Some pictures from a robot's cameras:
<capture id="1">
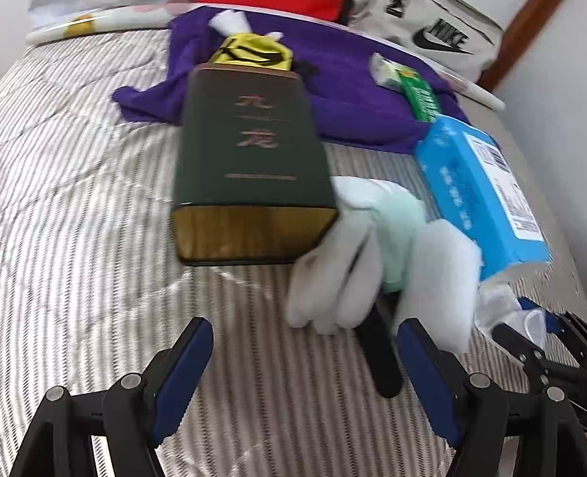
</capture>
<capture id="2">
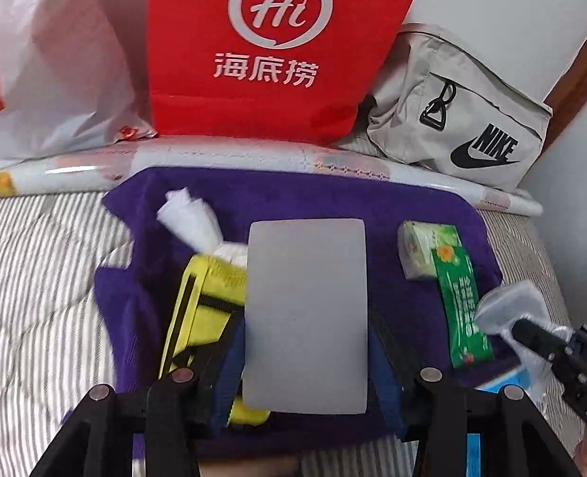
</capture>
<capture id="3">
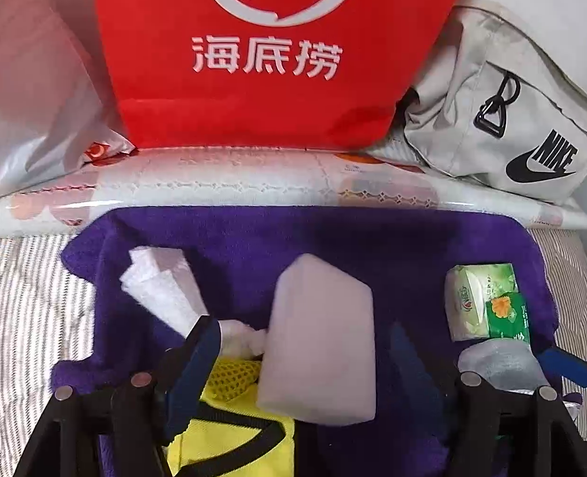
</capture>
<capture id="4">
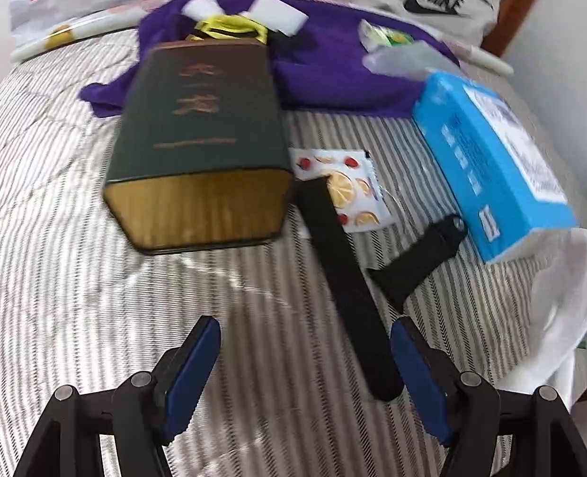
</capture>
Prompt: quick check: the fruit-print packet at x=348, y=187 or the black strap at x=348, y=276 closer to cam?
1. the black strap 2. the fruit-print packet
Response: 1

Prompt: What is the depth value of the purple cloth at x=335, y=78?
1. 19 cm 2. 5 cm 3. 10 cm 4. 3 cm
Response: 1

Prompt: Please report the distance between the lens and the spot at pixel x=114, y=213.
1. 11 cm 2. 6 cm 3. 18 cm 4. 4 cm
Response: 1

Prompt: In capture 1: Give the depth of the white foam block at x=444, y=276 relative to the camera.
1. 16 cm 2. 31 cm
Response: 1

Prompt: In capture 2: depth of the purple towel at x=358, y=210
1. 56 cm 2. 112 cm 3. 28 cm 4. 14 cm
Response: 3

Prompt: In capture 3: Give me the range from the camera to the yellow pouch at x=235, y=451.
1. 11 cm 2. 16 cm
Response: 1

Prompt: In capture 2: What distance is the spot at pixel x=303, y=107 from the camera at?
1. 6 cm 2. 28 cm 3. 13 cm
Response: 2

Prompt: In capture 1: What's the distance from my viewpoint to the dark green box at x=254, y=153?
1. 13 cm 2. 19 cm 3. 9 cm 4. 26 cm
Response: 1

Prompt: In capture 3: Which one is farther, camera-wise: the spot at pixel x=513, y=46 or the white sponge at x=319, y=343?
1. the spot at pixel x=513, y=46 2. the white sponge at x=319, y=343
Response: 1

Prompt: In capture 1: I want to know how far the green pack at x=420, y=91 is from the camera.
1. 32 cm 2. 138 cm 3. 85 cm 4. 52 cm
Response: 1

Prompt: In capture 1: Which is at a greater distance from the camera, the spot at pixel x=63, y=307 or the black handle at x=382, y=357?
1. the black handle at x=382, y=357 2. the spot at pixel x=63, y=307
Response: 1

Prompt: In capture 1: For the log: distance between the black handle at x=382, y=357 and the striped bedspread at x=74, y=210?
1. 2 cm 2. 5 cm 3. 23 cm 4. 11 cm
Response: 3

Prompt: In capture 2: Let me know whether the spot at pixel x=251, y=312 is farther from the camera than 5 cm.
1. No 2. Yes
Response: 2

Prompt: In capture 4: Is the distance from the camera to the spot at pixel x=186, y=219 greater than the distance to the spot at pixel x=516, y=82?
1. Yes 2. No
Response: 2

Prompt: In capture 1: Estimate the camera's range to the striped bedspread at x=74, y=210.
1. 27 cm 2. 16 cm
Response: 2

